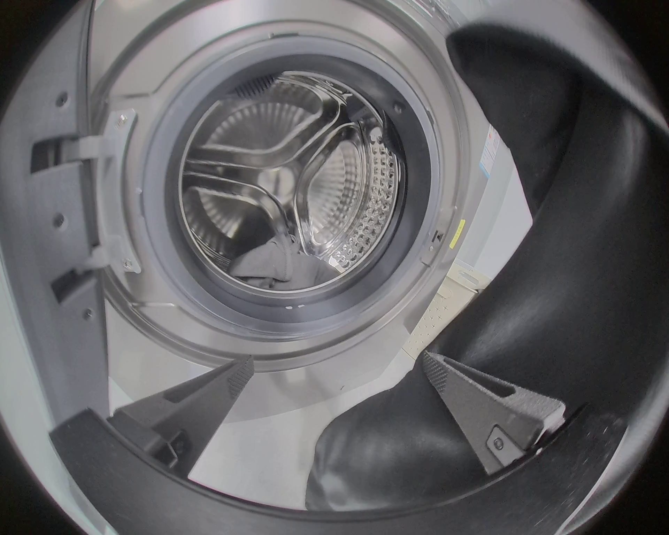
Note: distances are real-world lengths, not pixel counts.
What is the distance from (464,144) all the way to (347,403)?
0.62 meters

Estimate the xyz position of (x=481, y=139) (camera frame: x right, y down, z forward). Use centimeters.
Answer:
(23.2, -20.0, 19.8)

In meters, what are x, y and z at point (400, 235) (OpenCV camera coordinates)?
(0.104, -0.048, 0.273)

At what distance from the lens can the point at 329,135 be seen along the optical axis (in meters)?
0.38

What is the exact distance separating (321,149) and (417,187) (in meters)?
0.28

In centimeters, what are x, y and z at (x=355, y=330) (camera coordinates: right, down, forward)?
(3.6, 10.7, 29.3)

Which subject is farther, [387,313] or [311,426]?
[311,426]

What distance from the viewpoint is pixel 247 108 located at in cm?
29.1

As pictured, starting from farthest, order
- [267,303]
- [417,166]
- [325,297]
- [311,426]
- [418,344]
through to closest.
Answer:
1. [418,344]
2. [311,426]
3. [325,297]
4. [267,303]
5. [417,166]

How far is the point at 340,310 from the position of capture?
0.864ft

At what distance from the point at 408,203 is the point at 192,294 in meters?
0.29

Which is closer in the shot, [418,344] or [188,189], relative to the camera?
[188,189]

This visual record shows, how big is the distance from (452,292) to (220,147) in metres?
0.72

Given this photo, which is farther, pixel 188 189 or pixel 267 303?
pixel 188 189

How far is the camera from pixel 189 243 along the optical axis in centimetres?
17.2

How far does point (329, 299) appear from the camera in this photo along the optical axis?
0.973 ft

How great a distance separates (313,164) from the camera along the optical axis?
39.6cm

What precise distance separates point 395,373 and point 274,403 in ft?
1.38

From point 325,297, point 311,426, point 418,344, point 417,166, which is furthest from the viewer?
point 418,344

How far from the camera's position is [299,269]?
39.1 cm

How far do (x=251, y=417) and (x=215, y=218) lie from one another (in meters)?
0.47

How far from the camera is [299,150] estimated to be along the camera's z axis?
14.34 inches

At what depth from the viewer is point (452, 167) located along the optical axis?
21.2 centimetres
